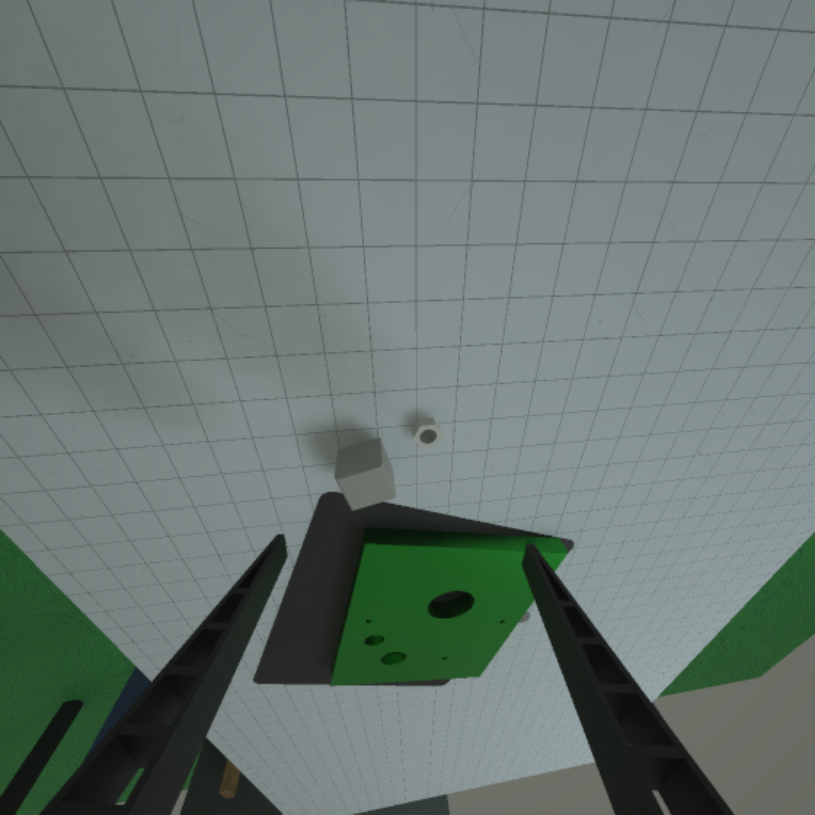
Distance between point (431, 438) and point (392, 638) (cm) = 21.4
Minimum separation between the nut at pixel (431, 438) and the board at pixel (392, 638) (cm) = 8.1
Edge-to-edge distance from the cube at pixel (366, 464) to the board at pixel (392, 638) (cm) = 4.5
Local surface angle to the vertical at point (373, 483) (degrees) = 90
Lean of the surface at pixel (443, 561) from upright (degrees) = 90
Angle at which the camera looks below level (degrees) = 61
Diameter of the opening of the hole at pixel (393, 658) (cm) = 2.6
